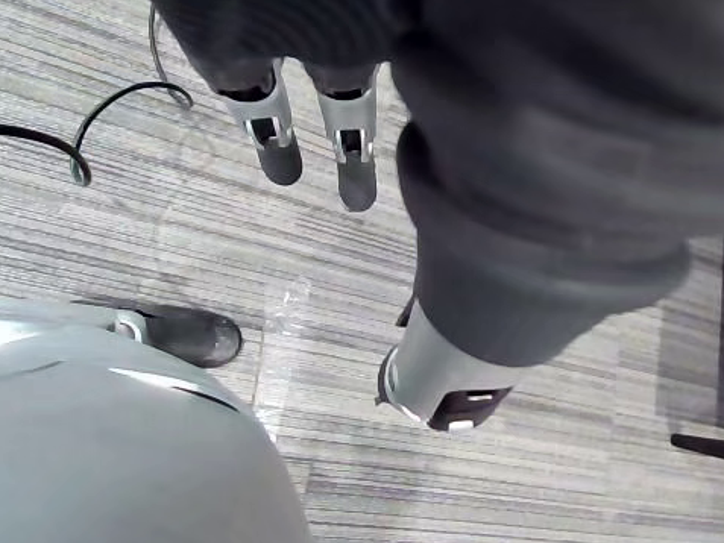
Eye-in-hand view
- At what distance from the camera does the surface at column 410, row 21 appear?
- ~5.7 centimetres.
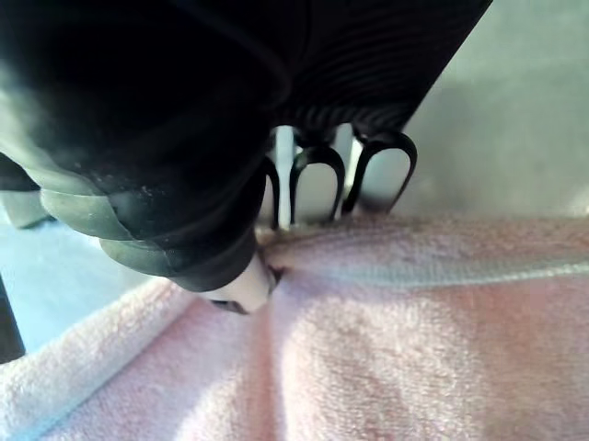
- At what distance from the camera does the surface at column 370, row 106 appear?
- ~8.5 centimetres.
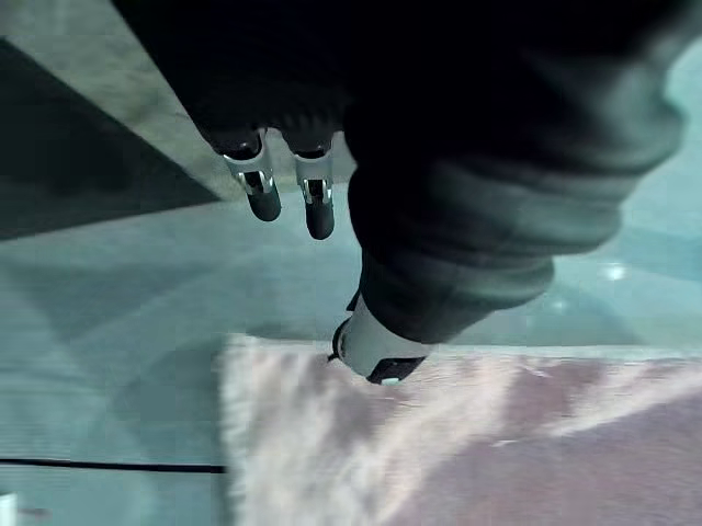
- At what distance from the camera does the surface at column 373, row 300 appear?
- ~8.7 centimetres.
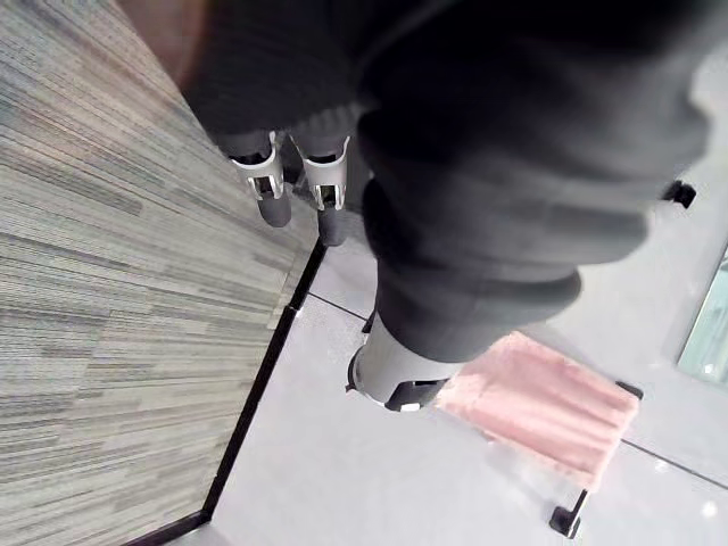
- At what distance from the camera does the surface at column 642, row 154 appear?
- ~8.2 centimetres.
